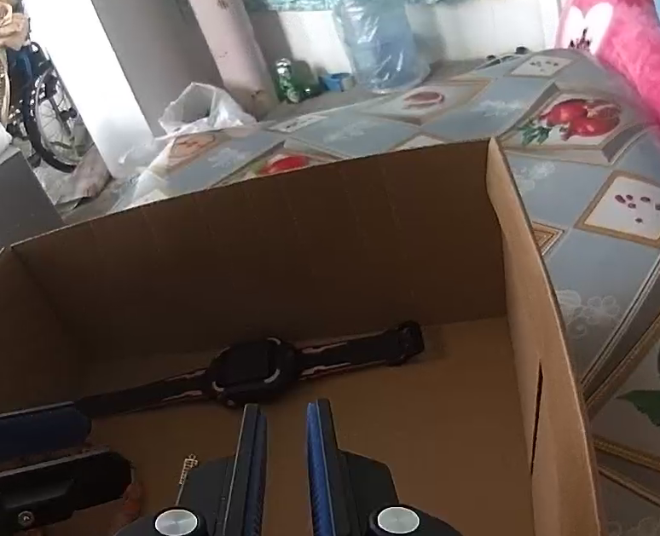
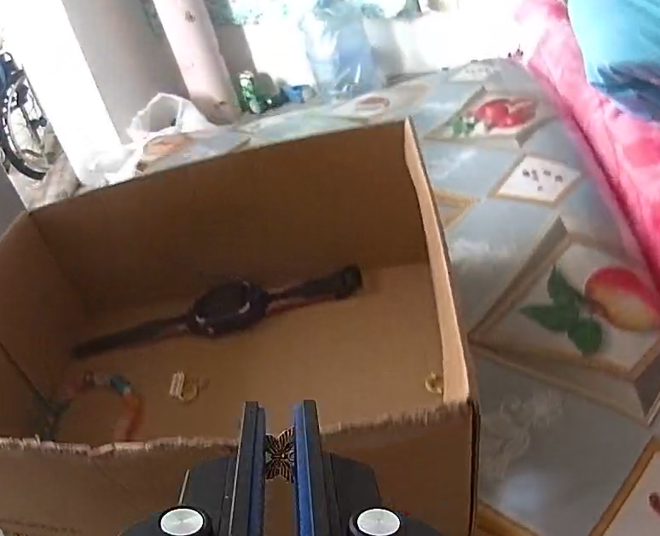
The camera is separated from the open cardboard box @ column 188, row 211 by 39.0 cm.
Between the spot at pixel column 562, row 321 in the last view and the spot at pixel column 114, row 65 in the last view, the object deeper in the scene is the spot at pixel column 114, row 65 in the last view.
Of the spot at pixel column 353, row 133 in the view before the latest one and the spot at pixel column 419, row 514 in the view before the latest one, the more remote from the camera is the spot at pixel column 353, row 133 in the view before the latest one.
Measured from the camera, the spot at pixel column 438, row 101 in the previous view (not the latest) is 56.6 cm away.
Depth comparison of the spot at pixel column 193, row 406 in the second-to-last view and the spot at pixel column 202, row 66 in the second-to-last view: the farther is the spot at pixel column 202, row 66 in the second-to-last view.
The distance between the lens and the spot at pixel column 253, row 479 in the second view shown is 9.7 cm.
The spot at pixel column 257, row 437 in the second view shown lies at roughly 10.8 cm from the camera.
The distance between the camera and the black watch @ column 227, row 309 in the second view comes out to 39.5 cm.
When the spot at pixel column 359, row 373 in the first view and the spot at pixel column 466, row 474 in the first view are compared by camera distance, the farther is the spot at pixel column 359, row 373 in the first view.
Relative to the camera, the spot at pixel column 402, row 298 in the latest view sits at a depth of 38.0 cm.
